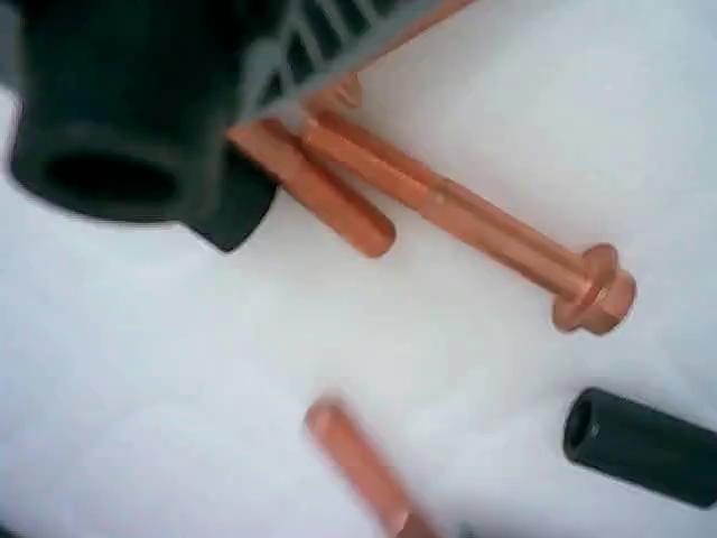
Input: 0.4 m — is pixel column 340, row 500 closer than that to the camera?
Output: yep
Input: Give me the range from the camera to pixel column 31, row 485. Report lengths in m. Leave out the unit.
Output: 0.167
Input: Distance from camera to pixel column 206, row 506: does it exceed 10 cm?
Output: yep
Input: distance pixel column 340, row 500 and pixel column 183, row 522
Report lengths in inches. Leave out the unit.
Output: 2.1
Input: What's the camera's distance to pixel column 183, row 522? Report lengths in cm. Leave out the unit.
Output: 16.9
